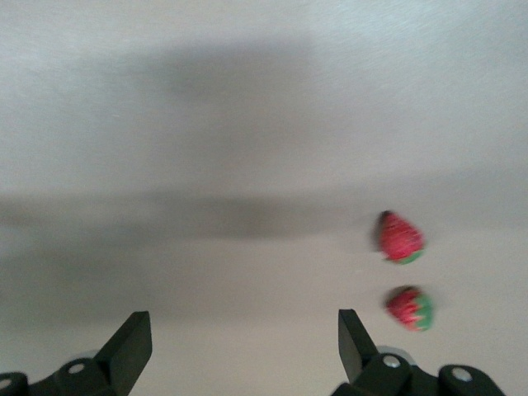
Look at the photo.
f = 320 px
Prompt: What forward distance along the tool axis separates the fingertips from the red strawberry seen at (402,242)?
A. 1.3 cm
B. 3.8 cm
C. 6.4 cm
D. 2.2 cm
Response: C.

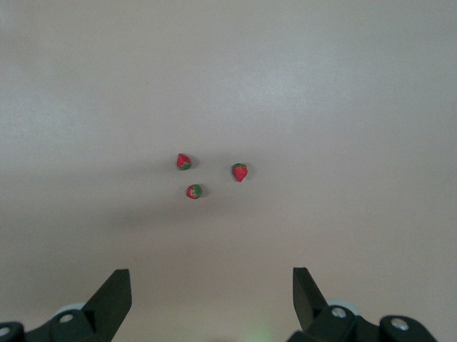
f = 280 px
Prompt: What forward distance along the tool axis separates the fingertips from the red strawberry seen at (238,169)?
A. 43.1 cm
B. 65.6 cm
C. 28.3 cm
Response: A.

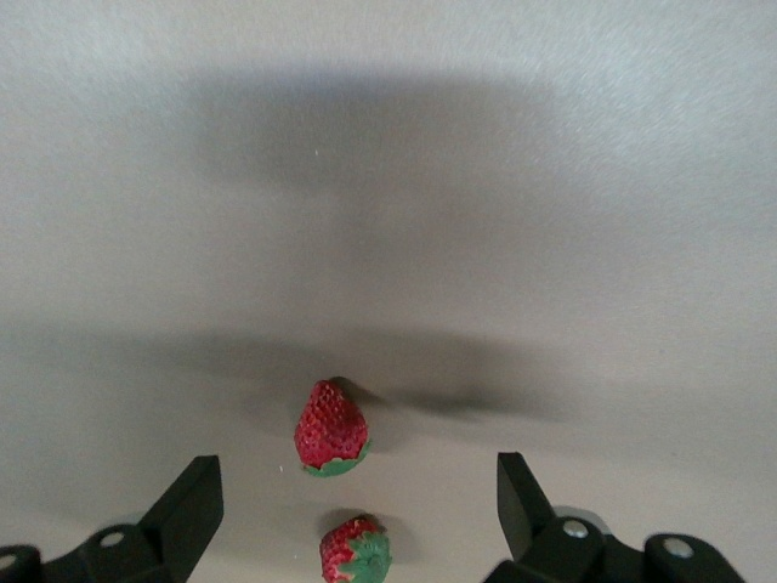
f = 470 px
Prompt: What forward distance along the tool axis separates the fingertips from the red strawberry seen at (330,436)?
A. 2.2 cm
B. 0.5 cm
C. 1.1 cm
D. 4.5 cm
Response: A.

